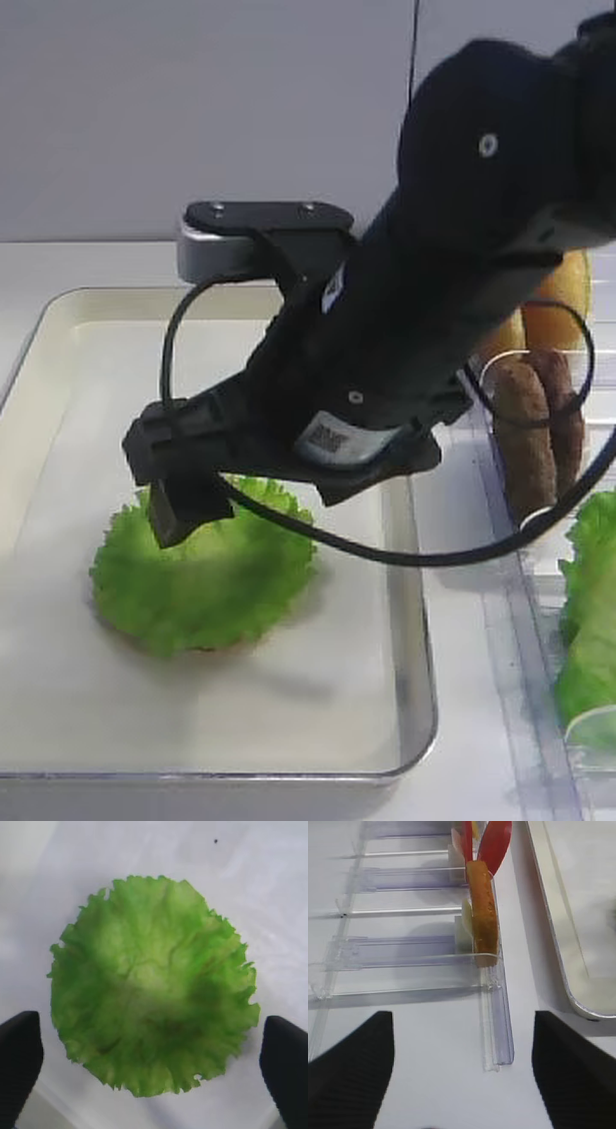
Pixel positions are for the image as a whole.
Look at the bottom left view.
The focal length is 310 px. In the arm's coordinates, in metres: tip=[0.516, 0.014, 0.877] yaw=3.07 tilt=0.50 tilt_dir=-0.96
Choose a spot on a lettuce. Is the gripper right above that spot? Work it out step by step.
Lettuce: at (152, 983)
Where the gripper would land: (181, 1014)
Gap right in the image ≈ -0.016 m
Gap up in the image ≈ 0.016 m
Image right, in the arm's axes = (cos(yaw), sin(yaw)) = (cos(3.07), sin(3.07)) = (-0.997, 0.072)
Image up, in the arm's axes = (-sin(yaw), cos(yaw)) = (-0.072, -0.997)
Move = gap right × image right + gap up × image up = -0.016 × (-0.997, 0.072) + 0.016 × (-0.072, -0.997) = (0.015, -0.017) m
Target = tip + move = (0.516, 0.014) + (0.015, -0.017) = (0.531, -0.003) m
Distance to move = √(0.015² + (-0.017)²) = 0.023 m
Lined up (within 0.02 m)? 0.023 ≥ 0.02, so no
